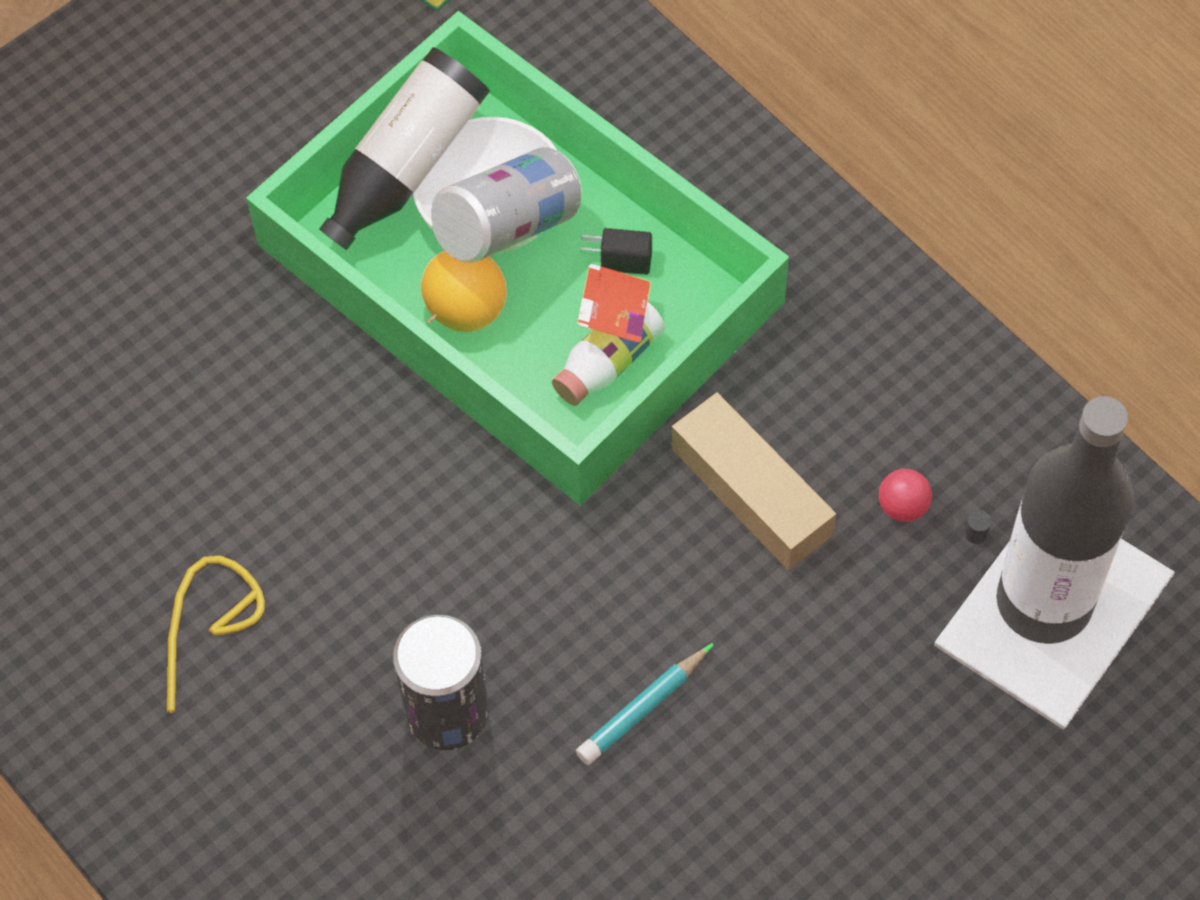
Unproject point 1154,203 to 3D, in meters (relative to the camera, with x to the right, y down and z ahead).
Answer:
(0.682, -0.303, 3.254)

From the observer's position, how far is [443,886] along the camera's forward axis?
203.4 cm

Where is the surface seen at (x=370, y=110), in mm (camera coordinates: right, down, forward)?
(-198, -293, 2287)

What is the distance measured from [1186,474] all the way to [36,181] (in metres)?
1.42

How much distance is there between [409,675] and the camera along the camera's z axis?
78.07 inches

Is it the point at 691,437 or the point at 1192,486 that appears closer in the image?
the point at 691,437

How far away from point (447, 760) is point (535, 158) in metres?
0.51

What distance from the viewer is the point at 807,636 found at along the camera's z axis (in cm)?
212.5

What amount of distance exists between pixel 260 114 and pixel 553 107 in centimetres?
27.3

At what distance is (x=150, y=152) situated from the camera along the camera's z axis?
2349 mm

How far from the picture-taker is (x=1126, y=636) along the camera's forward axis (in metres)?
2.04

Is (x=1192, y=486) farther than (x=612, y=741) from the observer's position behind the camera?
Yes

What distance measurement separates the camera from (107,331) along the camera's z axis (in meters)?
2.27

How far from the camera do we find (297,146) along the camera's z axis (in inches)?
92.52

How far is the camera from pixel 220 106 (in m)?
2.37

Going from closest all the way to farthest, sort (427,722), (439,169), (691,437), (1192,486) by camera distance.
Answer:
(427,722)
(691,437)
(439,169)
(1192,486)

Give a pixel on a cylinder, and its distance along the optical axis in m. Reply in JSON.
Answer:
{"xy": [977, 527], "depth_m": 2.141}

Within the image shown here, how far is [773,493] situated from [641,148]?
331 millimetres
